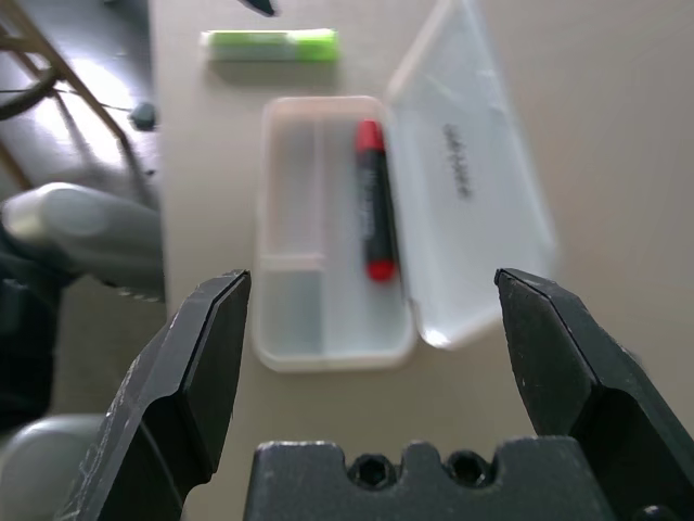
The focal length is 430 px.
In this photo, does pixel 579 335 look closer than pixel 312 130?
Yes

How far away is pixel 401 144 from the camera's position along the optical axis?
0.936 feet

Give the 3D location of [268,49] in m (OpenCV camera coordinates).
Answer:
(-0.061, -0.179, 0.358)

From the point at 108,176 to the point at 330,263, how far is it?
115.9 centimetres

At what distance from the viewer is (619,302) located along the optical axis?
0.825 ft

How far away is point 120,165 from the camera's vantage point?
1.214 m

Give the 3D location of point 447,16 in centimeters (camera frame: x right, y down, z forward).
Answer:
(6.4, -14.7, 25.3)

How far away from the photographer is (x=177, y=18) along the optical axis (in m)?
0.388

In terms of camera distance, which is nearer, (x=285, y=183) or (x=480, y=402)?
(x=480, y=402)

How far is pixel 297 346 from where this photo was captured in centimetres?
23.5

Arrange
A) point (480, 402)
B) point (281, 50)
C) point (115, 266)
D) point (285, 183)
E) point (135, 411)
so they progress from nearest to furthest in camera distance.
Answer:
point (135, 411), point (480, 402), point (285, 183), point (281, 50), point (115, 266)

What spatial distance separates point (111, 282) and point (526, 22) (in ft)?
1.625

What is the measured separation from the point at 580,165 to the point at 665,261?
0.276 ft

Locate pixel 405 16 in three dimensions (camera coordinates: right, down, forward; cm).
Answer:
(6.0, -22.7, 39.2)

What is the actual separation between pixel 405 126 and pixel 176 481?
0.260 metres

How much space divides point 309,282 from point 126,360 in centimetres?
88.6

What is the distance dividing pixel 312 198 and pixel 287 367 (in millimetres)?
116

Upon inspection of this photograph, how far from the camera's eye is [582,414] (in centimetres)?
8.0

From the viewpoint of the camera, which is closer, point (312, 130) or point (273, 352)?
point (273, 352)

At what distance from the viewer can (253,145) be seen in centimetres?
31.3

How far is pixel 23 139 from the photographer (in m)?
1.262

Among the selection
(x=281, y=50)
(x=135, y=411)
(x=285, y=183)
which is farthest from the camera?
(x=281, y=50)

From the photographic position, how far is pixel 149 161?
123.0cm
